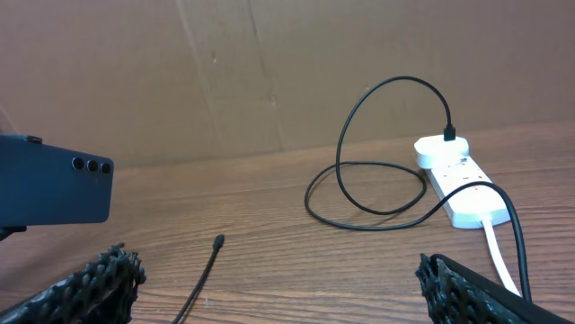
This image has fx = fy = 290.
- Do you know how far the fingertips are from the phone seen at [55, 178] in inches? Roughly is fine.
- I'd put it at 11 inches.
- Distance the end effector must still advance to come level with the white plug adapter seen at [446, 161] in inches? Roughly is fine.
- 12 inches in the pointing direction.
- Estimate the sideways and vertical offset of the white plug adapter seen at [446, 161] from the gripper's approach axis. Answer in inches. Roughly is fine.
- It's 9 inches right and 4 inches down.
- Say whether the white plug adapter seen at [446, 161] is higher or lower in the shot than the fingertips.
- The white plug adapter seen at [446, 161] is higher in the shot.
